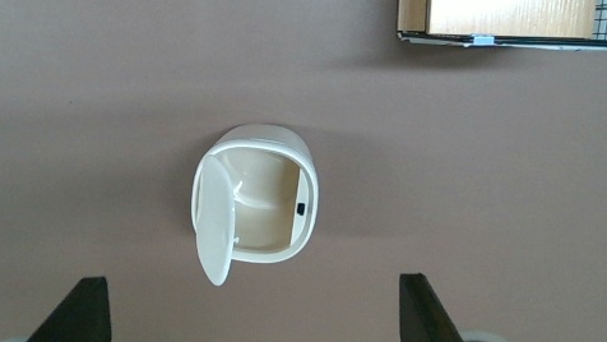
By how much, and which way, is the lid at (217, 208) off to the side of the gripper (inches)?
Left: 2.7 inches
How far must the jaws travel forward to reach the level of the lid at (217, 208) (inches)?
13.6 inches
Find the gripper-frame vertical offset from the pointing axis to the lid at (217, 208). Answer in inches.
Down: 4.0 inches
